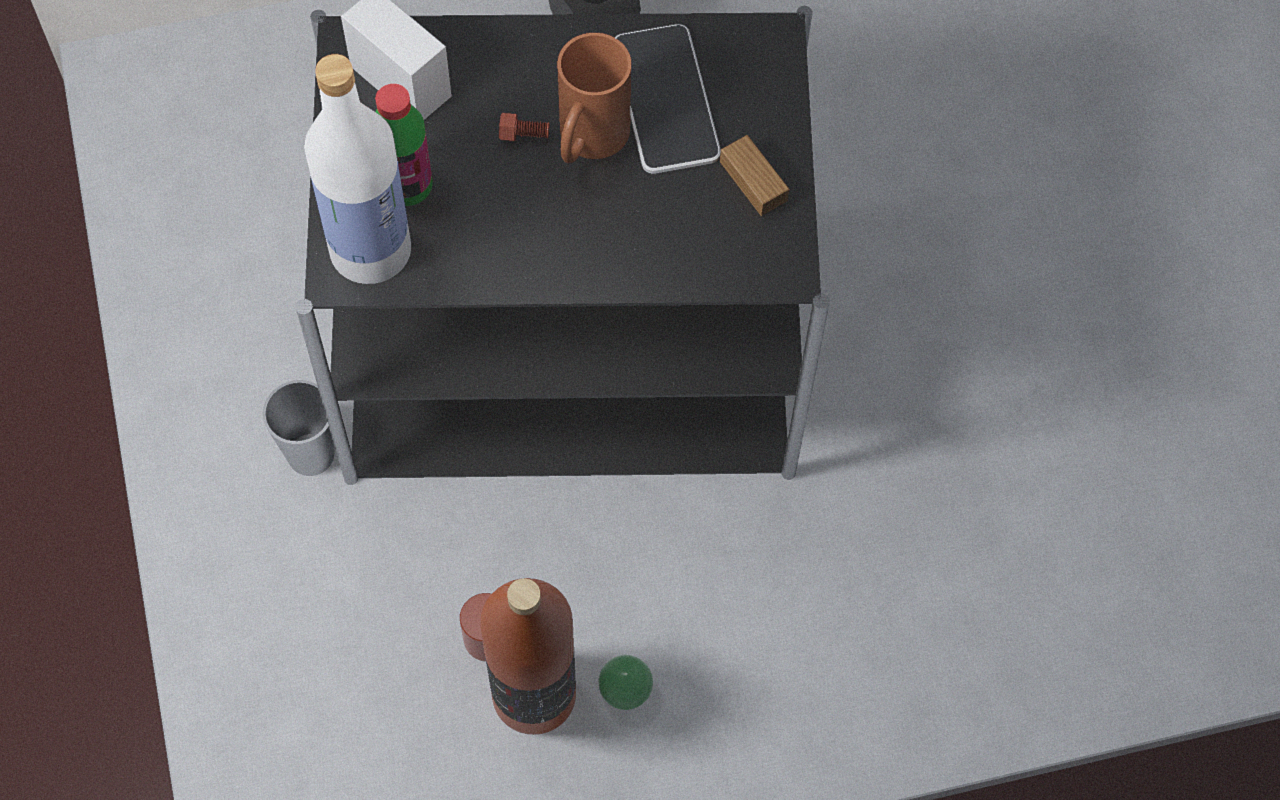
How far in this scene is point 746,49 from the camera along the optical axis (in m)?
2.173

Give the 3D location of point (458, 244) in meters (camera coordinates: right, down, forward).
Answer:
(-0.169, -0.145, 2.080)

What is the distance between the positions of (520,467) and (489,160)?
1.423ft

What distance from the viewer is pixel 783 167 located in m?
2.118

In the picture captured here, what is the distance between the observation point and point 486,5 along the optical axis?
2684 mm

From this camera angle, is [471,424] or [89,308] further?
[89,308]

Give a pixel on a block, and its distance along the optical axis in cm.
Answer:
(754, 175), 208.7 cm

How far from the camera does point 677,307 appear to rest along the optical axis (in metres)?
2.284

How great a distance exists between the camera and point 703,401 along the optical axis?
2.465 m

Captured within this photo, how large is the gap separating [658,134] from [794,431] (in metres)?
0.373

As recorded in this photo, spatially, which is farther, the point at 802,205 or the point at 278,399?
the point at 278,399

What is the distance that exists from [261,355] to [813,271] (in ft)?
2.359

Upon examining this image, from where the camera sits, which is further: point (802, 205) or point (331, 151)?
point (802, 205)

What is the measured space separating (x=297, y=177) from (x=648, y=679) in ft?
2.424

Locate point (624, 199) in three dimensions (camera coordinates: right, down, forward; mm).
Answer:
(-15, -189, 2102)

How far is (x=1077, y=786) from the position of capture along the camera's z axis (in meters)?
3.005

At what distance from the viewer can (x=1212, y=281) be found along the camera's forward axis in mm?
2541

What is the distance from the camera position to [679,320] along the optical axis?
2.278 metres
